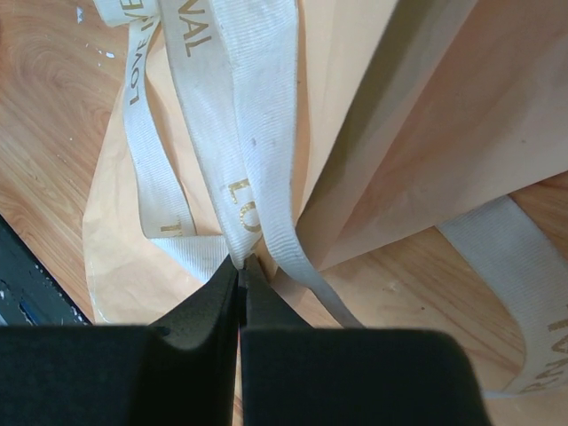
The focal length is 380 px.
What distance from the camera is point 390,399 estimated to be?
0.099 feet

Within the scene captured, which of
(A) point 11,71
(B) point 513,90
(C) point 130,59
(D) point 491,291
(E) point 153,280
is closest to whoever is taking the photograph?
(B) point 513,90

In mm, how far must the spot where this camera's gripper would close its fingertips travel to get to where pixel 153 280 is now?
72

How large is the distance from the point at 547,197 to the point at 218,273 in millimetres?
107

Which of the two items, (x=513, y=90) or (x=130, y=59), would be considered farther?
(x=130, y=59)

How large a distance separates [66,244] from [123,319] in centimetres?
14.0

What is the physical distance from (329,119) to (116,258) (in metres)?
0.15

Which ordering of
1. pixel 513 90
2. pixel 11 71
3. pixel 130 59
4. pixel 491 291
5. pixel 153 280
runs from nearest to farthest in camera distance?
1. pixel 513 90
2. pixel 491 291
3. pixel 130 59
4. pixel 153 280
5. pixel 11 71

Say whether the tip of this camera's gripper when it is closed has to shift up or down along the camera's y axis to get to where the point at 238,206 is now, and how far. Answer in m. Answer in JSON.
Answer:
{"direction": "up", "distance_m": 0.021}

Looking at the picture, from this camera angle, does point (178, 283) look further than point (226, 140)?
Yes

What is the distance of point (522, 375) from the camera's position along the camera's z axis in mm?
140

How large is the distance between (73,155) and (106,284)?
0.12 m

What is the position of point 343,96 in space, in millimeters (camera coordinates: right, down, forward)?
(15, -31, 102)

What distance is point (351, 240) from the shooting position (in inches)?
5.83

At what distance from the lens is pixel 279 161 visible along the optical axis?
0.371 ft

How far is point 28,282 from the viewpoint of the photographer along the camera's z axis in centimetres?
36.8

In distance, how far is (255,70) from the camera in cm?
11.3

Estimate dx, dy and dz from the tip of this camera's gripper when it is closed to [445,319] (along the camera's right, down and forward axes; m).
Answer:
(0.078, 0.022, 0.002)

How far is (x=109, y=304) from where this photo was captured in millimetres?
209

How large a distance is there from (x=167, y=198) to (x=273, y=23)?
0.09m

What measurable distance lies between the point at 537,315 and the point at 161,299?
0.16 meters

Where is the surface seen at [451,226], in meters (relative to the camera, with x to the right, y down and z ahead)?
(0.060, 0.005, 0.141)

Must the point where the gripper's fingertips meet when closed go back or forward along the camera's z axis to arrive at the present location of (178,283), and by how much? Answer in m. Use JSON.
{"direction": "forward", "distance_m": 0.040}

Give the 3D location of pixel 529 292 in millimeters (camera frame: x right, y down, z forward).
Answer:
(83, 27, 134)

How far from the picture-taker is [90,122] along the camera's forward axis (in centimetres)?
25.6

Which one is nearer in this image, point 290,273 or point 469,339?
point 290,273

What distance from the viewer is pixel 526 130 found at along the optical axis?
11.2 cm
